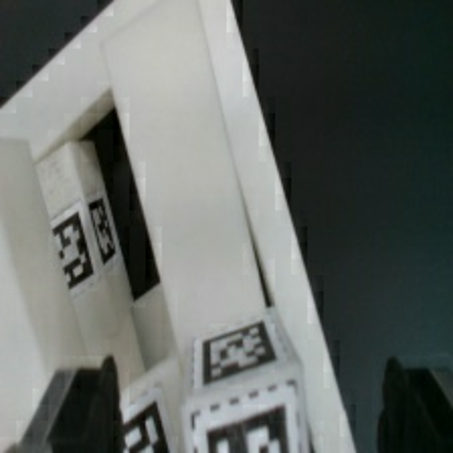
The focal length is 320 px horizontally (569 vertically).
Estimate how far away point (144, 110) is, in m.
0.105
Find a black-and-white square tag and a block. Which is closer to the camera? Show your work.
Black-and-white square tag: at (69, 235), depth ≈ 17.3 cm
Block: at (245, 391), depth ≈ 8.2 cm
Compare the depths: 8.2 < 17.3
Answer: block
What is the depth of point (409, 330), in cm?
21.8
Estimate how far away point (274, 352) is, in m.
0.091
